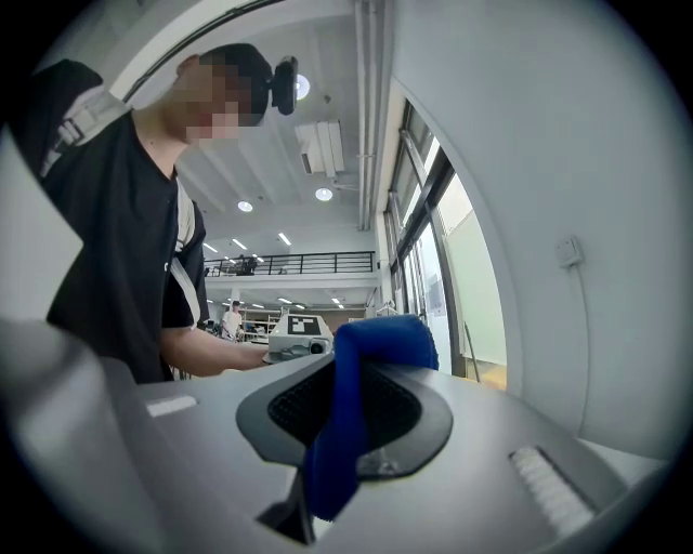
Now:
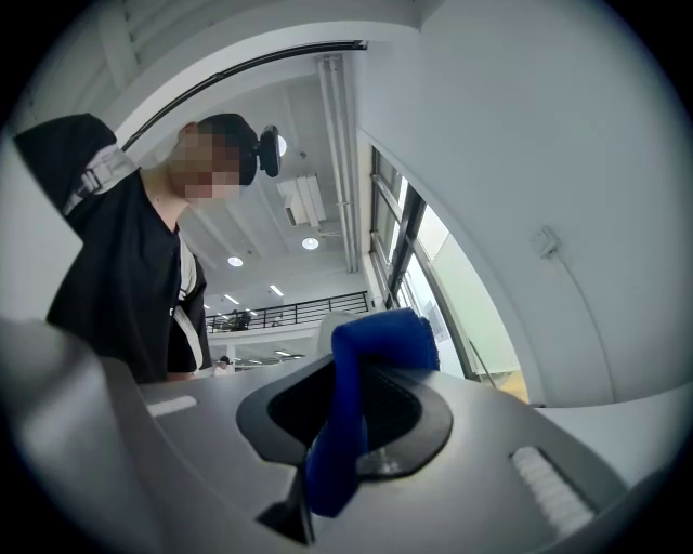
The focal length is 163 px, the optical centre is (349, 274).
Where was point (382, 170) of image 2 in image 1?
[413, 127]
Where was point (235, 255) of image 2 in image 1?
[245, 200]
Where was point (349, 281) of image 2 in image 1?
[358, 239]
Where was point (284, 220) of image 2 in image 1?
[299, 166]
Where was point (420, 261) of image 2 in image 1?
[435, 232]
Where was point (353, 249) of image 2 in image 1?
[368, 206]
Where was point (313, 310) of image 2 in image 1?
[319, 262]
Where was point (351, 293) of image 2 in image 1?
[358, 251]
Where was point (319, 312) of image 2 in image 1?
[325, 265]
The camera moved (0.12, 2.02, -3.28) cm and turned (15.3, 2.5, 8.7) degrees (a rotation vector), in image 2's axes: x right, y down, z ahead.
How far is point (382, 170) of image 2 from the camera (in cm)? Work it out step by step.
In image 1: (413, 127)
Lens distortion: too large to triangulate
Depth by eye ≈ 281.2 cm
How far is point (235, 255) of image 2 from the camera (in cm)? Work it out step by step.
In image 1: (245, 200)
Lens distortion: too large to triangulate
Depth by eye ≈ 530.4 cm
